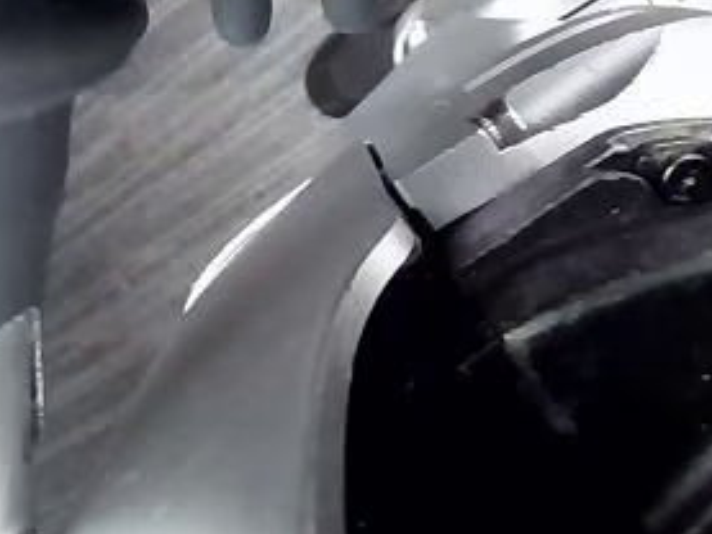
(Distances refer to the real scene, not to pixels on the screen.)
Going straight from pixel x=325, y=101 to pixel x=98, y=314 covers 12.2in.
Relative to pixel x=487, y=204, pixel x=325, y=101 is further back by 17.4in.
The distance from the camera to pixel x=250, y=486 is 2.7in.
